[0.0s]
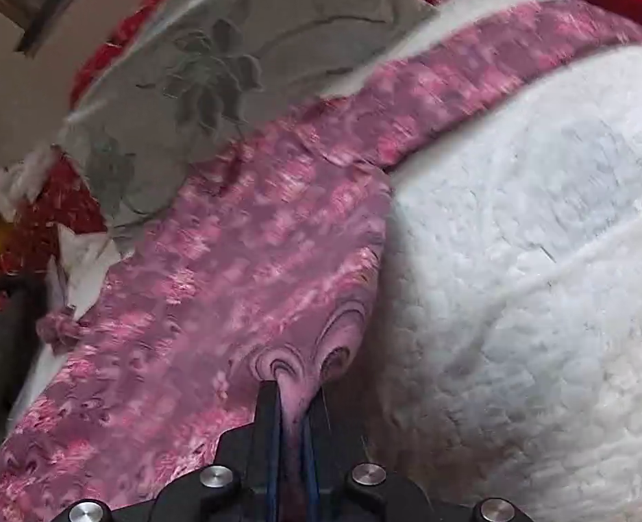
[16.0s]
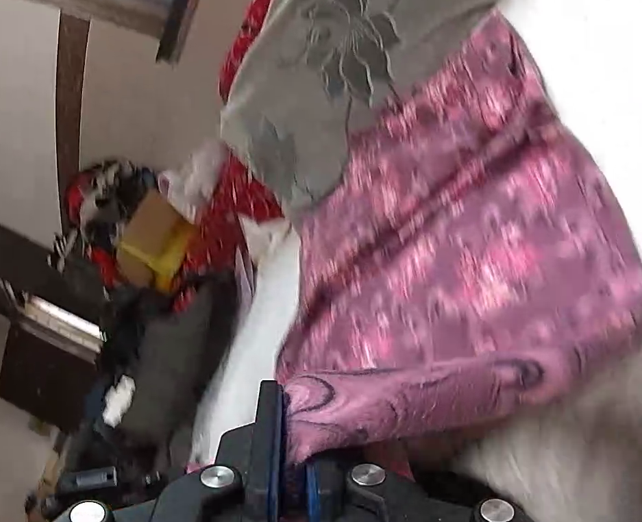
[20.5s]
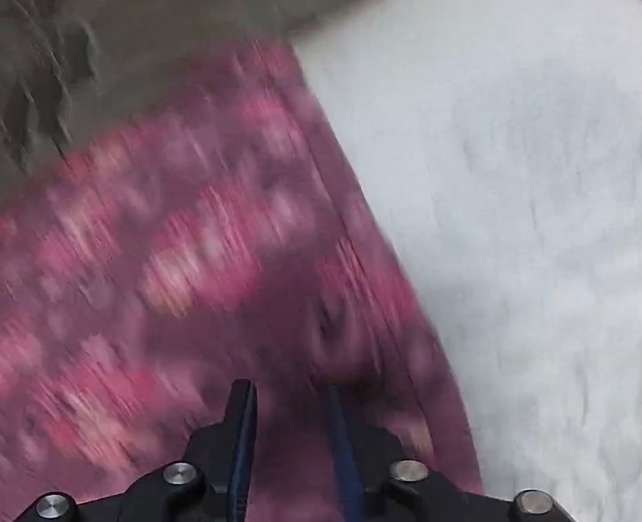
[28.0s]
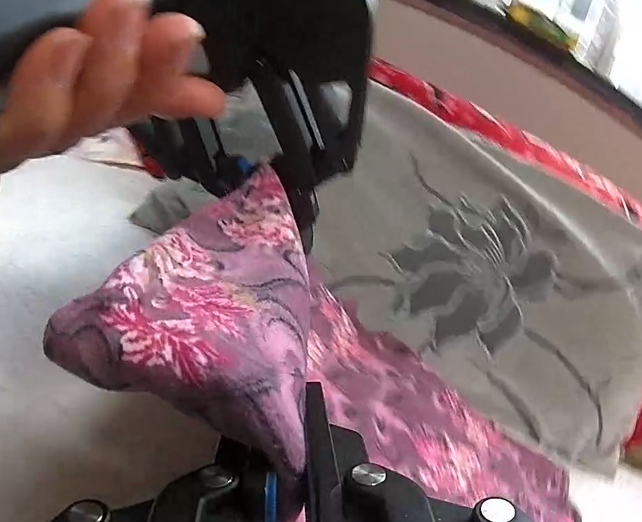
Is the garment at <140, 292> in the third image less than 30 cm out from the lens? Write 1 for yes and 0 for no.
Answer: 1
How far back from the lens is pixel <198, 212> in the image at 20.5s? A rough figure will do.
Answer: 18 cm
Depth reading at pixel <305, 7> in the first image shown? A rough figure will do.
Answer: 48 cm
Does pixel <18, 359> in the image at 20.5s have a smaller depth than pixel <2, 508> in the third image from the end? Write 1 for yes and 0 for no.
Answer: 1
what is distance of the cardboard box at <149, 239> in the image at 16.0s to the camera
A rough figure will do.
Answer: 126 cm
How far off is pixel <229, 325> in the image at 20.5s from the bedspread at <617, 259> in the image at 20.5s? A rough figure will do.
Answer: 13 cm
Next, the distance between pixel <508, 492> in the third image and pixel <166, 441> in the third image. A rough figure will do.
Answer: 11 cm
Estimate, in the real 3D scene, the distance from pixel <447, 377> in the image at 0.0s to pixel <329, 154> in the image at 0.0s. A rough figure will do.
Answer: 26 cm
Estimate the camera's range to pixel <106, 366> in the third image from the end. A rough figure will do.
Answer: 112 cm
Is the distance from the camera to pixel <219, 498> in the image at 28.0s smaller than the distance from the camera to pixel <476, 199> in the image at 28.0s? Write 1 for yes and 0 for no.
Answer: 1
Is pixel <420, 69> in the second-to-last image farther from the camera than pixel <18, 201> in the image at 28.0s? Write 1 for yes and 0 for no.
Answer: 0
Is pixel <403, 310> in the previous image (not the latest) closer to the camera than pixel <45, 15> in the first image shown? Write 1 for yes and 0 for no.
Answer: 1
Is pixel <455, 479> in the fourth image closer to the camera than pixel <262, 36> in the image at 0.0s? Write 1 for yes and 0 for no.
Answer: 1
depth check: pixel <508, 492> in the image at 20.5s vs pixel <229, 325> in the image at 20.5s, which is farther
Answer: pixel <229, 325> in the image at 20.5s
